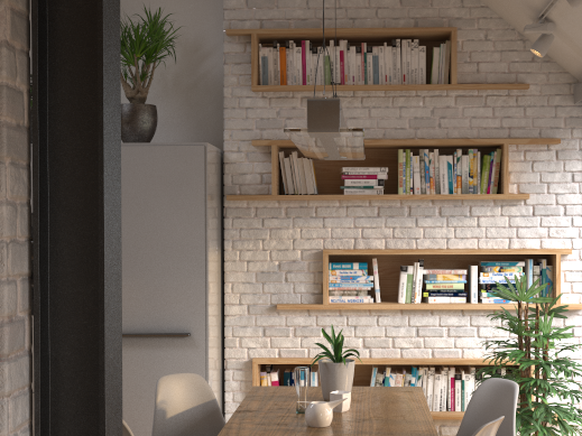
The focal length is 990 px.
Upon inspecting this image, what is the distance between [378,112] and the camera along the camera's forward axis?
618 centimetres

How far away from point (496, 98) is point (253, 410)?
2.93 m

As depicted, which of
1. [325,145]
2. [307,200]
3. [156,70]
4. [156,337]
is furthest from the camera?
[156,70]

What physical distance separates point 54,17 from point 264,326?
4.41 meters

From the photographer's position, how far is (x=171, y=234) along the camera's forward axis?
5770 mm

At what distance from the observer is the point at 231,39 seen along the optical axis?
626 centimetres

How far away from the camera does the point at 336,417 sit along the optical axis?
12.8 ft

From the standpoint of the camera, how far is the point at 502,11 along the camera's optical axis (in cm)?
600

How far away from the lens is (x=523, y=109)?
6.11 metres

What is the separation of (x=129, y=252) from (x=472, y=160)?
85.5 inches

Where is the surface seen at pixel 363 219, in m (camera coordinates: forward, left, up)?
(6.18, -0.46, -0.01)

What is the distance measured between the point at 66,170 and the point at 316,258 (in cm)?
430

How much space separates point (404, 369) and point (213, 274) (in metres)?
1.38

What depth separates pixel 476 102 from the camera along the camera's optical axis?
6.14m

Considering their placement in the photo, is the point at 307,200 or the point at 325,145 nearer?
the point at 325,145

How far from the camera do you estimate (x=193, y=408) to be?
4.67 m

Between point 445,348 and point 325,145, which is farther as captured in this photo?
point 445,348

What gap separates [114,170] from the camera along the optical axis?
1.98 meters

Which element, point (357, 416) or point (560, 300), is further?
point (560, 300)

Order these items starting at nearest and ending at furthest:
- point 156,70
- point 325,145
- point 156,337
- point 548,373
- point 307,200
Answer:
point 325,145, point 548,373, point 156,337, point 307,200, point 156,70

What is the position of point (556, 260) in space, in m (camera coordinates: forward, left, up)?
(6.02, -1.63, -0.26)

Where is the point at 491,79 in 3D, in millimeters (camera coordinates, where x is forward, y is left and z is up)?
(6128, -1243, 860)

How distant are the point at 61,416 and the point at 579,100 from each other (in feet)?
15.2
